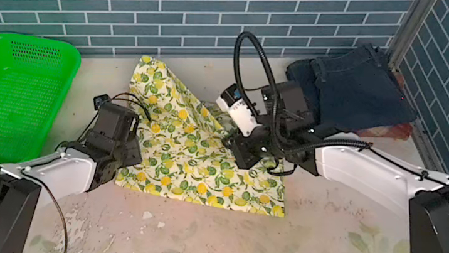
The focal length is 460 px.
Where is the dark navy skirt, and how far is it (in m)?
(360, 88), 1.094 m
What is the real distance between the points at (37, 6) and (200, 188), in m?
0.599
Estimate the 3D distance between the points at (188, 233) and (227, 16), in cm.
55.7
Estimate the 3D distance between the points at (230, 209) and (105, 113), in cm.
36.1
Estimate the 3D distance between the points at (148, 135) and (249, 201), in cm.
27.4
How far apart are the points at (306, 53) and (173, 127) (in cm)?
47.2
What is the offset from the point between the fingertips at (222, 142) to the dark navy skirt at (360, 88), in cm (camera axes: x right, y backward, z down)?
35.0, -15.8, -11.2
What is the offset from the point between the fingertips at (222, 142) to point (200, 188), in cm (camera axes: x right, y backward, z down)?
-4.0, -4.4, 10.1
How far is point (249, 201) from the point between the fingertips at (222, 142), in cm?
14.3
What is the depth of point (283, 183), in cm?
99.4
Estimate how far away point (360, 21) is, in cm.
120.2
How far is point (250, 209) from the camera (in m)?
0.950
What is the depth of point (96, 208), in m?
0.959
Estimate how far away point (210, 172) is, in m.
0.997
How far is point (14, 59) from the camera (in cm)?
119.8
